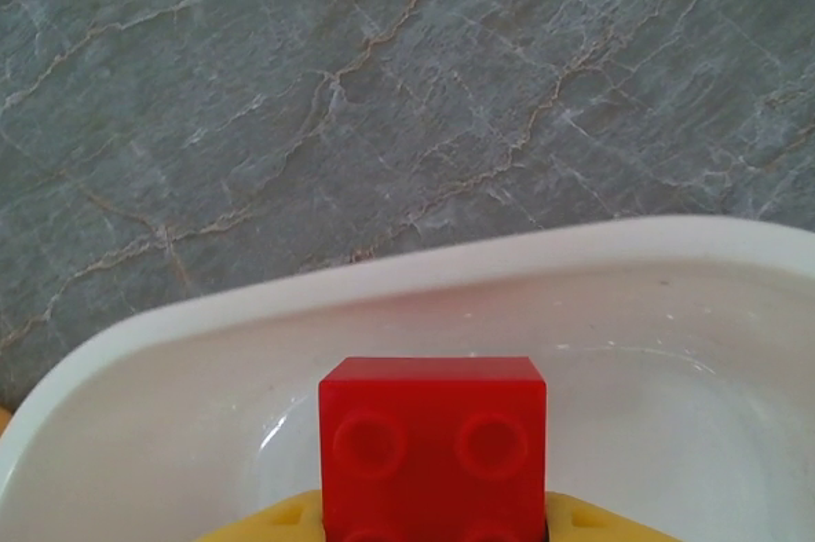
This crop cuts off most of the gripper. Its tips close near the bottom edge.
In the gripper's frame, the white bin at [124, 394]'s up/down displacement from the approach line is 0.8 inches up.
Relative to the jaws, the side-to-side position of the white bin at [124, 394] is 2.2 inches to the left.
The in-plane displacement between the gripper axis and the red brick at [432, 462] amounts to 0.1 inches to the left and 0.9 inches up.
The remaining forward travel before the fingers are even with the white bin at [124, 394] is 0.3 inches.
